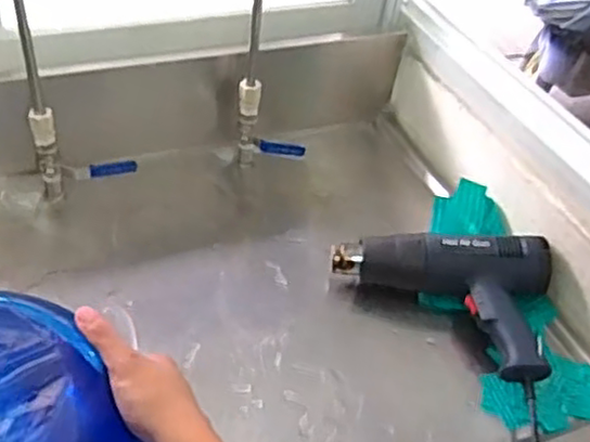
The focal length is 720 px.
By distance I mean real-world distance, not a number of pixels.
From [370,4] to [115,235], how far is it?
489 millimetres

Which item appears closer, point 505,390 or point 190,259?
point 505,390

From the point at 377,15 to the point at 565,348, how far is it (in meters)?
0.526

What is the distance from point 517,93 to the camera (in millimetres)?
906

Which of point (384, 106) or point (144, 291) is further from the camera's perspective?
point (384, 106)

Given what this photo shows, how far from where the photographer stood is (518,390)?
2.498 ft

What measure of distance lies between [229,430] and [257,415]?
0.104 feet

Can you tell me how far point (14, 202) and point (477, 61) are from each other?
0.623 m

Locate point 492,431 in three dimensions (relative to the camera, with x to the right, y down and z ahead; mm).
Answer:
(202, 215, 742)

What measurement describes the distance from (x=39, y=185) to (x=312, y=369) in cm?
43.3

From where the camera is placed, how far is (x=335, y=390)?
2.468 feet

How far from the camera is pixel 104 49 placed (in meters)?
0.932

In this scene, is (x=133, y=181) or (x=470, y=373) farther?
(x=133, y=181)

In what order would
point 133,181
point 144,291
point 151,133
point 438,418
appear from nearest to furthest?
1. point 438,418
2. point 144,291
3. point 133,181
4. point 151,133

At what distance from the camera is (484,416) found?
0.752 metres

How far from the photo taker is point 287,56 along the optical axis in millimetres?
1062

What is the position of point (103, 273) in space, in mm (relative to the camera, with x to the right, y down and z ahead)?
(-222, 61, 832)

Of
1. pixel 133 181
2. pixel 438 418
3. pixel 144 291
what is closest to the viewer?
pixel 438 418

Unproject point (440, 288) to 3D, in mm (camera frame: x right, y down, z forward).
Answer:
(169, 78, 840)

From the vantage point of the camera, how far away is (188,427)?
18.10 inches

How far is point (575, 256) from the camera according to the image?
81.6 cm

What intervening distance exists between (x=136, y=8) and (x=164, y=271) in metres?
1.219

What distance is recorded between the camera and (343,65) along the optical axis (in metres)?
1.077
